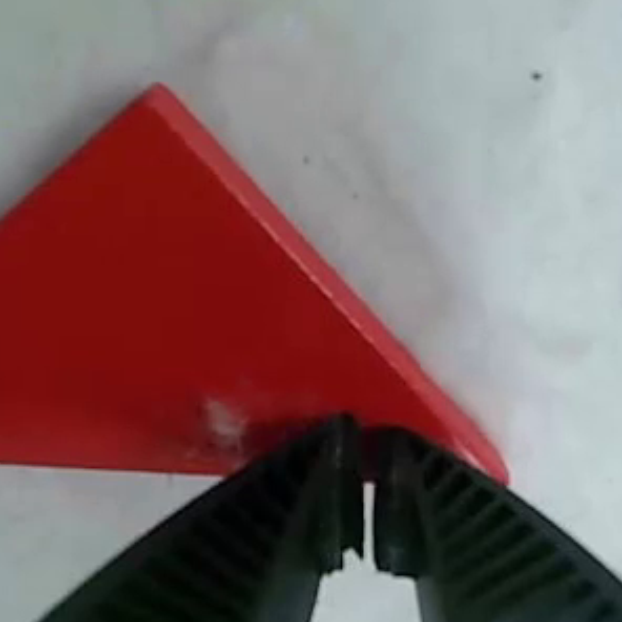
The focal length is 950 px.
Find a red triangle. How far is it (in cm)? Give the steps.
Pixel: (137, 324)
Edge pixels: (133, 470), (154, 86)
Size in the image = sqrt((154 - 133)**2 + (470 - 86)**2) = 385 px
True size ~ 5.1 cm
Distance = focal length * true size / size in the image = 950 * 5.1 / 385 = 12.6 cm
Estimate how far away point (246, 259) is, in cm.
11.8
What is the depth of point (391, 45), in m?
0.116
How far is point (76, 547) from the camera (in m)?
0.135
